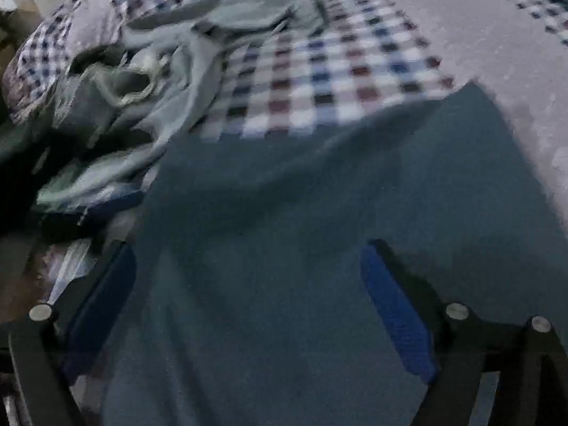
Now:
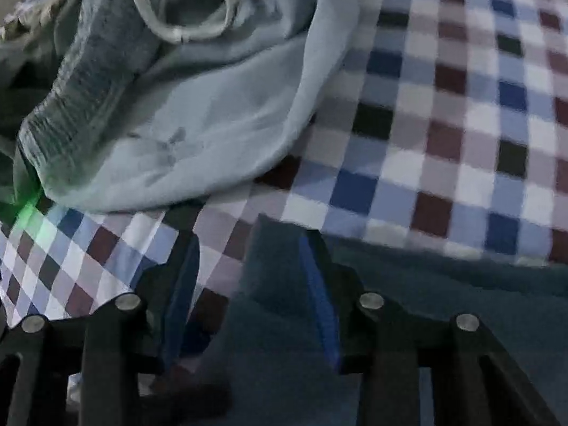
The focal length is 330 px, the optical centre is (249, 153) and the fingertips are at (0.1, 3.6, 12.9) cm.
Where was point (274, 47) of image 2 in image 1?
[178, 94]
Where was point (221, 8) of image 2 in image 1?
[148, 86]
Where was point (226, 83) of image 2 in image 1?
[154, 118]
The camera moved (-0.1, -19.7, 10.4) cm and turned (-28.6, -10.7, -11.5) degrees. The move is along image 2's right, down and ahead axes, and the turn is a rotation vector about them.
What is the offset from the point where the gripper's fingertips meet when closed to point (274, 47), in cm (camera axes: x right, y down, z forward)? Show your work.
Match in image 1: (178, 94)
Lens distortion: small
Without the rotation = (178, 94) rotated by (28.6, 10.7, 11.5) degrees = (267, -118)
Parallax in y = -118 - 47 = -165 px
Pixels from centre = -118 - 153 = -271 px
Depth = (focal length · move down - pixels from centre · move ahead) / parallax = (330 · (-19.7) - (-271) · 10.4) / (-165) = (-6501 - (-2818.4)) / (-165) = -3682.6 / (-165) = 22.3 cm
Right of the camera ≈ 1.7 cm
Down from the camera ≈ -7.5 cm
From the fingertips = (right, down, depth) - fingertips = (1.7, -7.5, 22.3) - (0.1, 3.6, 12.9) = (1.6, -11.1, 9.4) cm
Between the fingers? no
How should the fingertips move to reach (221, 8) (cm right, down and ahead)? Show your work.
Match in image 1: (148, 86)
Lens distortion: small
Without the rotation = (148, 86) rotated by (28.6, 10.7, 11.5) degrees = (233, -136)
Parallax in y = -136 - 8 = -144 px
Pixels from centre = -136 - 153 = -289 px
Depth = (focal length · move down - pixels from centre · move ahead) / parallax = (330 · (-19.7) - (-289) · 10.4) / (-144) = (-6501 - (-3005.6)) / (-144) = -3495.4 / (-144) = 24.3 cm
Right of the camera ≈ -2.3 cm
Down from the camera ≈ -11.5 cm
From the fingertips = (right, down, depth) - fingertips = (-2.3, -11.5, 24.3) - (0.1, 3.6, 12.9) = (-2.4, -15.1, 11.4) cm
Between the fingers? no
